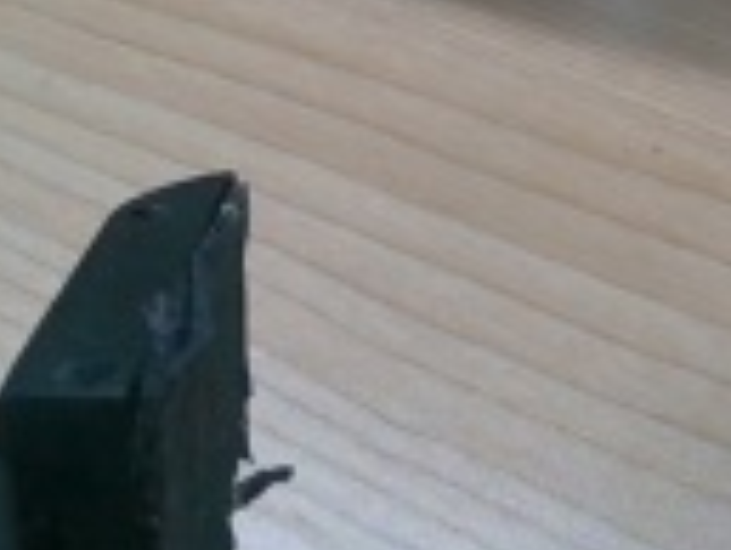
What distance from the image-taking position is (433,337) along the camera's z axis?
0.18m

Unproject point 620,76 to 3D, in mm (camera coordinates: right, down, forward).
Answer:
(43, -34, 205)

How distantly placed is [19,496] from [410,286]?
0.12 m

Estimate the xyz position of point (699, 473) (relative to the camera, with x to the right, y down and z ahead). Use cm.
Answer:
(4.3, 2.5, 15.9)

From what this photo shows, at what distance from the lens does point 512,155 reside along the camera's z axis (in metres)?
0.20

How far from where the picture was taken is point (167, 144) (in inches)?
8.35

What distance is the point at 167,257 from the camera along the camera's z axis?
8.8 centimetres

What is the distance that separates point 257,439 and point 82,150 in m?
0.07

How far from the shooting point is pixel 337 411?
17.4 centimetres

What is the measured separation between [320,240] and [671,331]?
0.06 metres

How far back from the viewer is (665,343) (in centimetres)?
17.2

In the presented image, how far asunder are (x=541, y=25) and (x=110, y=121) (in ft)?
0.26

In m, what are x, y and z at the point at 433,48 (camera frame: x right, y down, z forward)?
(0.012, -0.040, 0.217)

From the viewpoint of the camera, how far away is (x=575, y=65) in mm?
209

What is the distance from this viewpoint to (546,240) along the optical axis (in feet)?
0.61

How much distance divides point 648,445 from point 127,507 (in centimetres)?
10.3

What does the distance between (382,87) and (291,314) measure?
0.05m

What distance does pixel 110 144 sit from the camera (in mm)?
214
